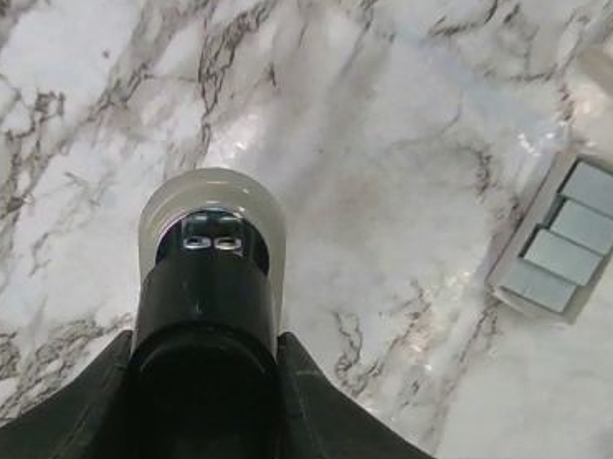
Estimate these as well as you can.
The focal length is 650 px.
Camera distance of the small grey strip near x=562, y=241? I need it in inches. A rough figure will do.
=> about 9 in
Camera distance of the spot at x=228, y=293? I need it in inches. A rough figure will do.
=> about 5 in
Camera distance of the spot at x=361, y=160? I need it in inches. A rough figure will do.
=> about 10 in
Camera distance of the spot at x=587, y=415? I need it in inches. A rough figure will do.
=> about 10 in
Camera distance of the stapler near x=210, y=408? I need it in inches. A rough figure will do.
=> about 4 in
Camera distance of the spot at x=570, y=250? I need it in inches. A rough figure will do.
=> about 9 in
